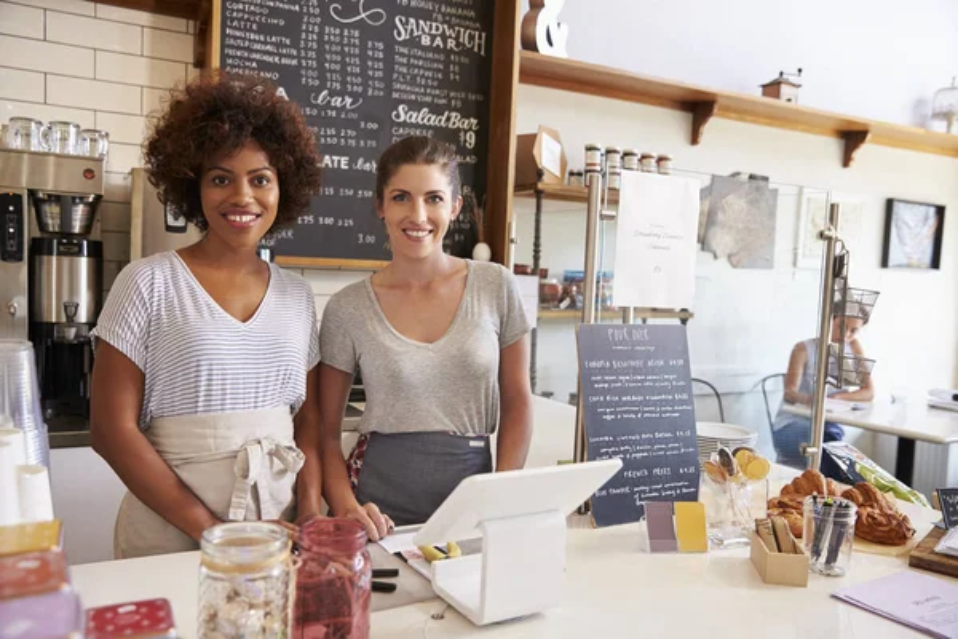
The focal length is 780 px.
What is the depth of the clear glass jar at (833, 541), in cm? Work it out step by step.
Endpoints: (829, 496), (829, 576)
Actual size ≈ 13.0 cm
Size in pixels = 576 - 496 = 80 px
Depth = focal length * actual size / size in pixels = 780 * 13.0 / 80 = 126.8 cm
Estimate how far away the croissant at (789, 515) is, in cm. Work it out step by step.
Endpoints: (795, 500), (795, 537)
Actual size ≈ 6.8 cm
Size in pixels = 537 - 500 = 37 px
Depth = focal length * actual size / size in pixels = 780 * 6.8 / 37 = 143.4 cm
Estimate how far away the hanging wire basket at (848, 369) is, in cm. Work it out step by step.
Endpoints: (828, 363), (875, 363)
Actual size ≈ 11.0 cm
Size in pixels = 875 - 828 = 47 px
Depth = focal length * actual size / size in pixels = 780 * 11.0 / 47 = 182.6 cm
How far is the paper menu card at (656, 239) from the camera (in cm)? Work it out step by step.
Endpoints: (661, 174), (652, 308)
Actual size ≈ 28.2 cm
Size in pixels = sqrt((661 - 652)^2 + (308 - 174)^2) = 134 px
Depth = focal length * actual size / size in pixels = 780 * 28.2 / 134 = 164.1 cm
